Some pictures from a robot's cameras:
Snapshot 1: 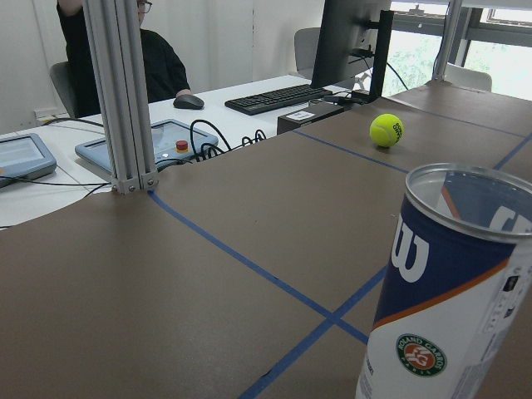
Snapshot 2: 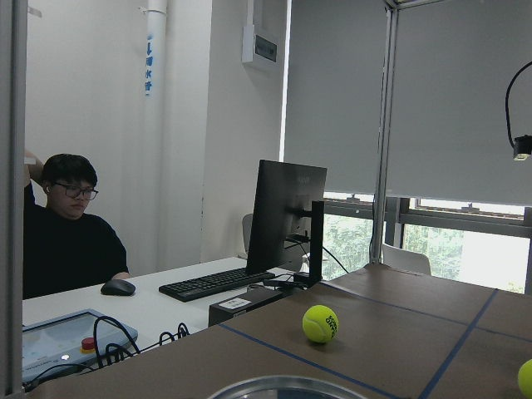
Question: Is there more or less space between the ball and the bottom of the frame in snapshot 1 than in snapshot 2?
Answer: more

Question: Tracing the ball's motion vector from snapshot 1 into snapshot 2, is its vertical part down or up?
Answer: down

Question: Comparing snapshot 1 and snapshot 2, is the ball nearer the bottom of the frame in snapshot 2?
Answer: yes

